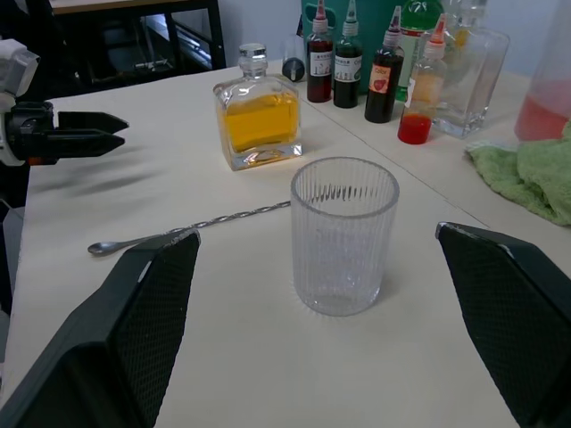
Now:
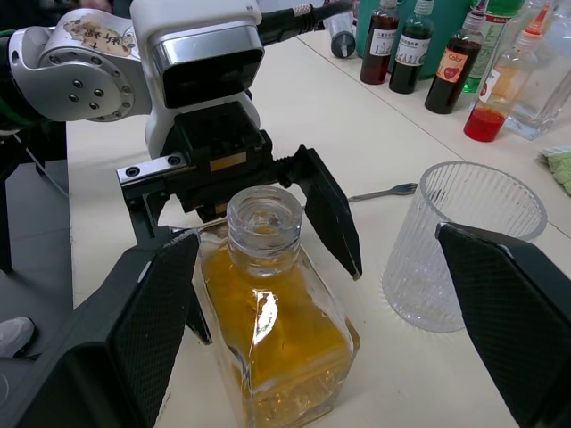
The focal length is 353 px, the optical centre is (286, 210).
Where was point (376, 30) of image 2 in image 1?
[312, 54]
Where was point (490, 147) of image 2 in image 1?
[422, 149]
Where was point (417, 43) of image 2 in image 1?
[349, 61]
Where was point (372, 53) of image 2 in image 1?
[312, 74]
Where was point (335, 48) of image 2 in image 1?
[285, 73]
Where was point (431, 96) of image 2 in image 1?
[368, 108]
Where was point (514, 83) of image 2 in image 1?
[434, 88]
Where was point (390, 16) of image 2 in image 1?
[323, 40]
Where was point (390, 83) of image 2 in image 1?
[334, 100]
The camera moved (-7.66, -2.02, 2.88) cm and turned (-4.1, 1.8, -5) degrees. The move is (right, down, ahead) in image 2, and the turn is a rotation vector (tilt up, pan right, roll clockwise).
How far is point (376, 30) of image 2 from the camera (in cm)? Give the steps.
In image 1: (312, 54)
Lens distortion: small
Corrected for the turn = (312, 54) rotated by (4.1, -1.8, 5) degrees = (317, 26)
Disparity in x = 317 - 376 = -59 px
Pixels from centre = 317 - 286 = 31 px
Depth = (focal length * move right - pixels from centre * move ahead) / disparity = (353 * (-7.66) - 31 * 2.88) / (-59) = (-2703.98 - 89.28) / (-59) = -2793.26 / (-59) = 47.3 cm
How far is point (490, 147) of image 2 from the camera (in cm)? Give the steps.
In image 1: (422, 149)
Lens distortion: small
Corrected for the turn = (422, 149) rotated by (4.1, -1.8, 5) degrees = (417, 135)
Disparity in x = 417 - 490 = -73 px
Pixels from centre = 417 - 286 = 131 px
Depth = (focal length * move right - pixels from centre * move ahead) / disparity = (353 * (-7.66) - 131 * 2.88) / (-73) = (-2703.98 - 377.28) / (-73) = -3081.26 / (-73) = 42.2 cm
